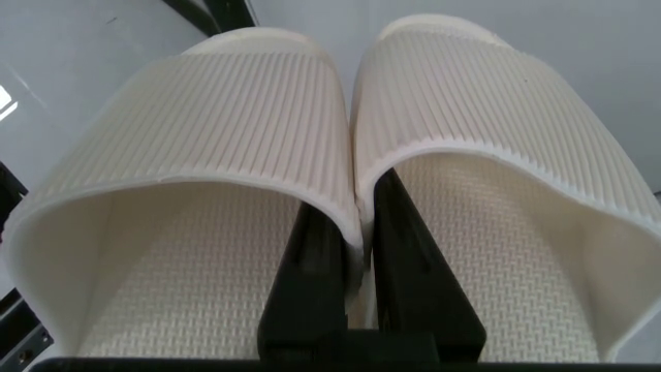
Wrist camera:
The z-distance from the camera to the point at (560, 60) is 0.378 m.
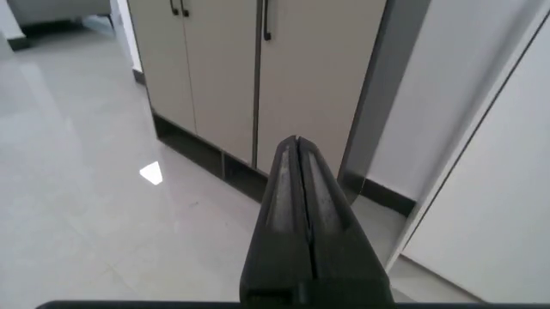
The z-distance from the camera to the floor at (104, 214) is 0.881 m.
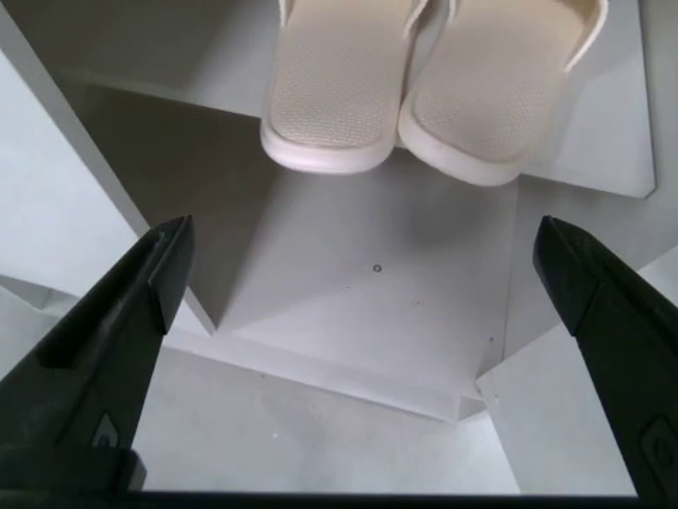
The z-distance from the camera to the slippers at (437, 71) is 0.252 m.
